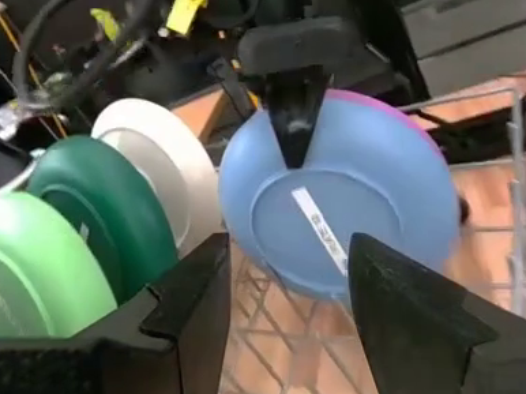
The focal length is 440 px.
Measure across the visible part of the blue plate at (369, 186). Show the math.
Actual size: about 17.6 cm
Opposite edges: (229, 229), (443, 161)
Apparent size = sqrt((443 - 229)^2 + (229 - 161)^2) = 225 px
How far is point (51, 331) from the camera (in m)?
0.361
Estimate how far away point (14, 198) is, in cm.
40.1
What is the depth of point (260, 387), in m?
0.438
